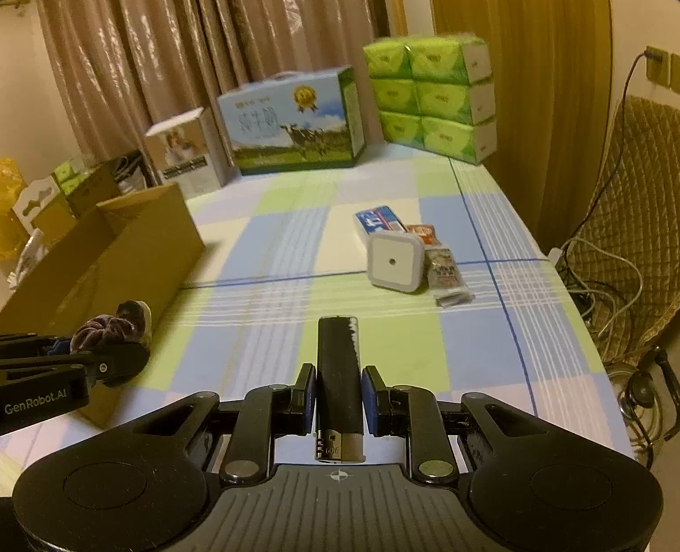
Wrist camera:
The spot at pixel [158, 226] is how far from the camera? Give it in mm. I'd say 408 mm.
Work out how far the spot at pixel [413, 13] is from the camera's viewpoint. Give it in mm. Roughly 688 mm from the viewpoint.
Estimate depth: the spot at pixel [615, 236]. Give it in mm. Somewhere near 615 mm.
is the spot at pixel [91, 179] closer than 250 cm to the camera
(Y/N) Y
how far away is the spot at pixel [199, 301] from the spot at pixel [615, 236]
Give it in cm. Roughly 91.1 cm.
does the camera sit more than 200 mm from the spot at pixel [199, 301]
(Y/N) Y
